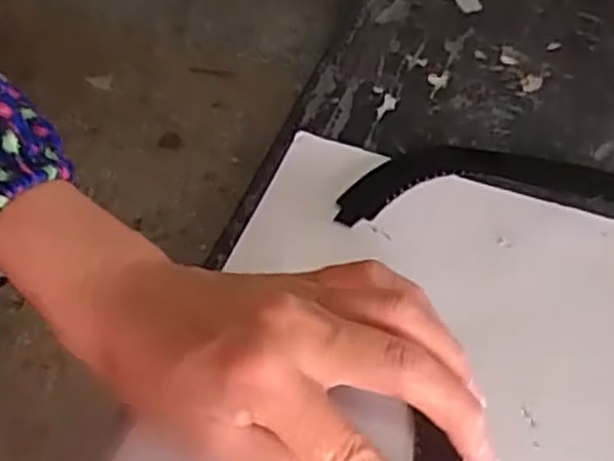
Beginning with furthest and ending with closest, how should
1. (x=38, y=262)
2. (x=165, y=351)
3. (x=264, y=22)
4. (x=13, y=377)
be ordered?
1. (x=264, y=22)
2. (x=13, y=377)
3. (x=38, y=262)
4. (x=165, y=351)

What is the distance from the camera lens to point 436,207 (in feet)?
1.135

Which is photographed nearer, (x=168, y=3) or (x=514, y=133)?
(x=514, y=133)

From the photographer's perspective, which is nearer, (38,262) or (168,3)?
(38,262)

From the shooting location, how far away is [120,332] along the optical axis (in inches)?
10.66

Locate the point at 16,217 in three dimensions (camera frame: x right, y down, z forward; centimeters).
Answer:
(-11.4, -0.5, 30.1)

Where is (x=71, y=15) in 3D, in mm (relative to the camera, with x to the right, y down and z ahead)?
(-513, -466, 1685)

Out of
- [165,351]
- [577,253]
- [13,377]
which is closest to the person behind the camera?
[165,351]

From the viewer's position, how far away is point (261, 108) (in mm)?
1452

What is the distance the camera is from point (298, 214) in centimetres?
34.7

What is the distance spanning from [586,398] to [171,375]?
0.516 ft

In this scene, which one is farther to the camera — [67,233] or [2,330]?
[2,330]

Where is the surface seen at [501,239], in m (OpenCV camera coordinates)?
(0.085, 0.004, 0.334)

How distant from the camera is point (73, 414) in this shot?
1.209 meters

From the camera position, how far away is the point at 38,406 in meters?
1.206

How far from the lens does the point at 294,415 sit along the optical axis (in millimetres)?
244

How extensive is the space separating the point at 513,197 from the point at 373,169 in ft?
0.217

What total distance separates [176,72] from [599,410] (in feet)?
4.747

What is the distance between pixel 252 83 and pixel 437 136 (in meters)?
1.185

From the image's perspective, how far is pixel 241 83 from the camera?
1.527 metres

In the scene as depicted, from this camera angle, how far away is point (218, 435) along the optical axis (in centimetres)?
25.6

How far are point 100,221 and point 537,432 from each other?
0.190 meters

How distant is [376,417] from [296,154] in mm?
139
